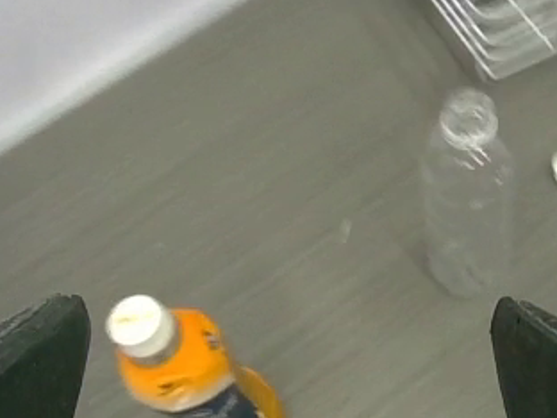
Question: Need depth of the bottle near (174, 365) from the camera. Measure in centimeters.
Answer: The range from the camera to the bottle near (174, 365) is 39.5 cm.

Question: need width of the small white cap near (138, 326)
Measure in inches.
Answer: The small white cap near (138, 326) is approximately 1.4 in in width.

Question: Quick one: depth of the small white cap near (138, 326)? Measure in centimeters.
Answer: The small white cap near (138, 326) sits 37.6 cm from the camera.

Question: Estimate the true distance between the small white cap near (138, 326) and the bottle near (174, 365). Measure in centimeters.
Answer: From the small white cap near (138, 326) to the bottle near (174, 365) it is 3.5 cm.

